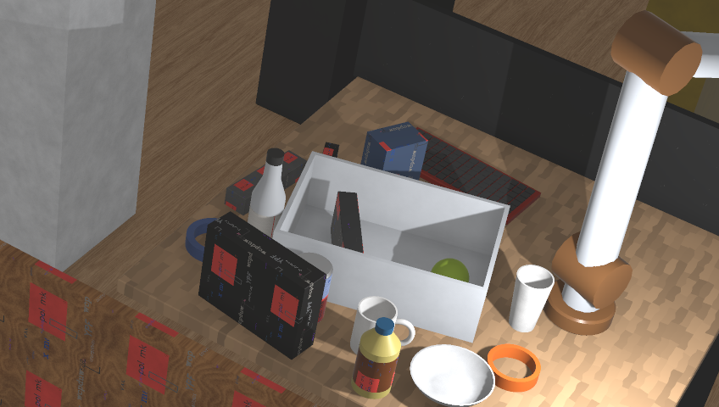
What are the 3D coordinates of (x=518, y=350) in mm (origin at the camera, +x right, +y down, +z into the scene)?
(275, 254, 2637)

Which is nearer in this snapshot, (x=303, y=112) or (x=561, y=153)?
(x=561, y=153)

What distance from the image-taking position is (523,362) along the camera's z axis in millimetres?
2644

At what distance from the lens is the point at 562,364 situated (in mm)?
2659

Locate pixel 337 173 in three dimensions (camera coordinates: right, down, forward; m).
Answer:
(-0.040, -0.056, 2.838)

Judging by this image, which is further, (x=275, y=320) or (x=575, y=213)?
(x=575, y=213)

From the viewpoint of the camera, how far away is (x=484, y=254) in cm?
286.3

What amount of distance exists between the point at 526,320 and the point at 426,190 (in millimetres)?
312

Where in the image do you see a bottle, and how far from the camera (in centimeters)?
[376,360], 246.1 centimeters

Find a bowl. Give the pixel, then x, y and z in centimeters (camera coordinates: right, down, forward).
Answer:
(452,376), at (15.7, 29.2, 258.2)

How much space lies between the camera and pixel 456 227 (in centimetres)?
284.5

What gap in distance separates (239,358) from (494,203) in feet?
3.634

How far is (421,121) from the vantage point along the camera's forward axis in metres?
3.191

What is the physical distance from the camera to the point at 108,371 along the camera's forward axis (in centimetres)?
223.5

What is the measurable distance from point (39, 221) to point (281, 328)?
1362mm

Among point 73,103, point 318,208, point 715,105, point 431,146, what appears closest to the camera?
point 318,208

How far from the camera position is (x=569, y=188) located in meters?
3.085

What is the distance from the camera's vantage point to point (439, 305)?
2.634 meters

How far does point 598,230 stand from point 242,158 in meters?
1.885
